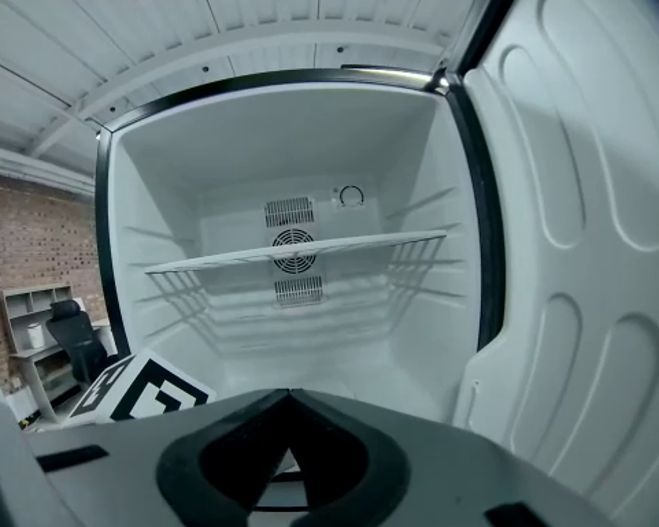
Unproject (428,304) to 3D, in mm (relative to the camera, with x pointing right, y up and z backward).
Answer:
(143, -56, -286)

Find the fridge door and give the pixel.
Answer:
[622, 216]

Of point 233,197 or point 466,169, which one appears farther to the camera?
point 233,197

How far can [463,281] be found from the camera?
22.0cm

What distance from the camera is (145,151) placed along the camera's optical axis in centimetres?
16.6

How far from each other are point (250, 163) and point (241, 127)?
3.09 inches

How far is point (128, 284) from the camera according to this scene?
146 millimetres

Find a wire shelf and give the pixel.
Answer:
[293,249]

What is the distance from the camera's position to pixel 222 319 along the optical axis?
13.38 inches

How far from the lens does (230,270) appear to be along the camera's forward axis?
0.346 metres

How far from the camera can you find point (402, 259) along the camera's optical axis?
348 mm

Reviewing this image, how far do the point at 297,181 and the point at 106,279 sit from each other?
1.062 feet

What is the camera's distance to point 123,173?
148mm

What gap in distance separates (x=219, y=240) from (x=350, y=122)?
0.932ft

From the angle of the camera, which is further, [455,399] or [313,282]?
[313,282]

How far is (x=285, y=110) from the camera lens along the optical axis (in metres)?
0.193

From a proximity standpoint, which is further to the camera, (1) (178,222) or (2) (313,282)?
(2) (313,282)

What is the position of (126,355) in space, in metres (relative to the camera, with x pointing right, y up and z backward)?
(-0.203, -0.090, -0.134)

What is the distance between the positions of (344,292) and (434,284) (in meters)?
0.170
